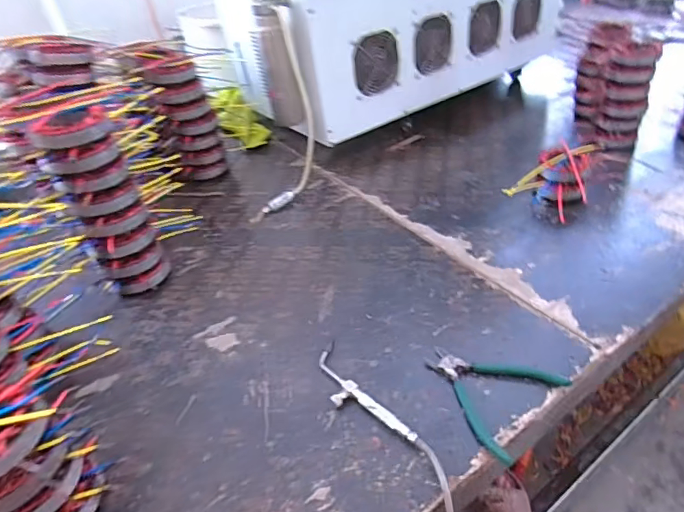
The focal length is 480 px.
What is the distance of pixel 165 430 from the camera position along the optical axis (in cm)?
52.5

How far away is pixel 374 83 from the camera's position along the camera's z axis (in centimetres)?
94.5

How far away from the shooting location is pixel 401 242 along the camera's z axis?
0.736 meters

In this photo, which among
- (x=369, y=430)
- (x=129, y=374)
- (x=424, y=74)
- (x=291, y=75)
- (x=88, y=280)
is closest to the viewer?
(x=369, y=430)

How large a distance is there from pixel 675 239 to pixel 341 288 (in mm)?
499

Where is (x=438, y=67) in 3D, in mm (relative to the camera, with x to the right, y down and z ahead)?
(217, -415, 1027)

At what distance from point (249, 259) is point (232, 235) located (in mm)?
81

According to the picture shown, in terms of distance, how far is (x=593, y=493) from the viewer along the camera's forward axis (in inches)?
35.37

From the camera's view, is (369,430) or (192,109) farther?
(192,109)

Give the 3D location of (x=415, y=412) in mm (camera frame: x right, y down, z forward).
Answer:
(80, 165, 496)

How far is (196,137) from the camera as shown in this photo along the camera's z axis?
0.928 meters

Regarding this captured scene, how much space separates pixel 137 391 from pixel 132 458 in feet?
0.295

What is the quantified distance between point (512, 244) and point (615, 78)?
0.446 metres

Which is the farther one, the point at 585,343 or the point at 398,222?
the point at 398,222

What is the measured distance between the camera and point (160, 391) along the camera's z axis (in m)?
0.569

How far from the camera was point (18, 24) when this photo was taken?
1.797m

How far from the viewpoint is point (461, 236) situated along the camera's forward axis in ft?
2.393

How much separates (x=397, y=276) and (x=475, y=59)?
2.253 ft

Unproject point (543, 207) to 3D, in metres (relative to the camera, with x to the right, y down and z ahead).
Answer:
(0.344, -0.083, 0.774)

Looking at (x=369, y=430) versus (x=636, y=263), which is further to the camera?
(x=636, y=263)

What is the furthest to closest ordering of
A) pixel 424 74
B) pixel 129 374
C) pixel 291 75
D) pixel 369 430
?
pixel 424 74 > pixel 291 75 > pixel 129 374 > pixel 369 430

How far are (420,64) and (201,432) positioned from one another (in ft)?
2.687

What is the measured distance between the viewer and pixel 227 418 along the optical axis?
52.5cm
